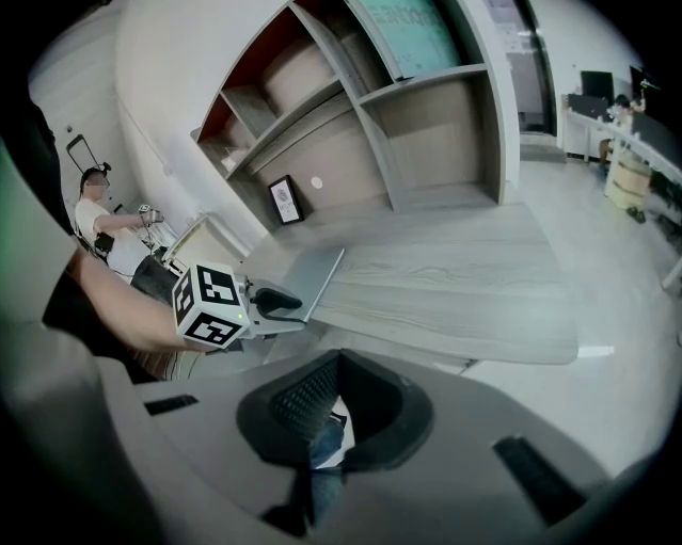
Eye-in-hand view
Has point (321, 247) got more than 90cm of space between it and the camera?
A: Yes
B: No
B
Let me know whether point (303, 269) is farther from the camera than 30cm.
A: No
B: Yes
B
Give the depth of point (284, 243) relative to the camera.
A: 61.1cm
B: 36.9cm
A
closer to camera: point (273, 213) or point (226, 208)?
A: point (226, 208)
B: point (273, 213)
B
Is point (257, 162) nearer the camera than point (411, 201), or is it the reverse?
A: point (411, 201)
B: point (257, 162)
A
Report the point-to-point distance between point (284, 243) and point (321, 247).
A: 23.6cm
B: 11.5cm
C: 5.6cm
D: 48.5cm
A
